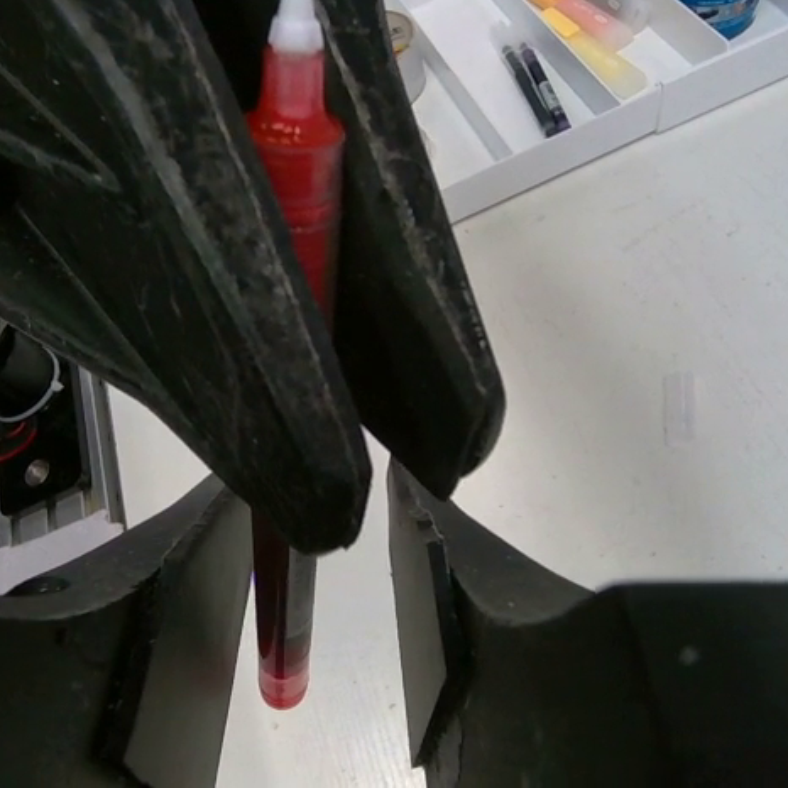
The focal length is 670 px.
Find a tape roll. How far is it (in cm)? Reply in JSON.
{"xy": [406, 39], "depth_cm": 55.1}
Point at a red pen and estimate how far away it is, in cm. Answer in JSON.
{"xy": [296, 136], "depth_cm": 5.7}
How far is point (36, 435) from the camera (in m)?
0.493
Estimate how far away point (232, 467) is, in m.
0.066
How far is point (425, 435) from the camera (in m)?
0.069
